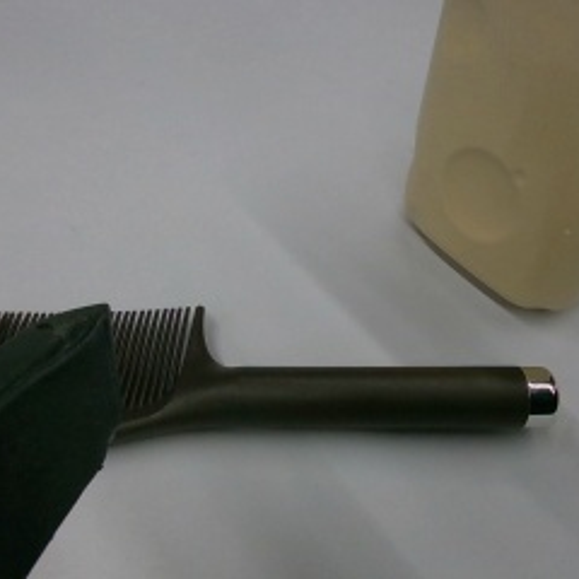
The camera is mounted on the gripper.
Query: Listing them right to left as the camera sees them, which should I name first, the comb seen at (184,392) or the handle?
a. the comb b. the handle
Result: b.
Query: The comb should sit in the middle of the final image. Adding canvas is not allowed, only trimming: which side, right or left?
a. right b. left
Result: a.
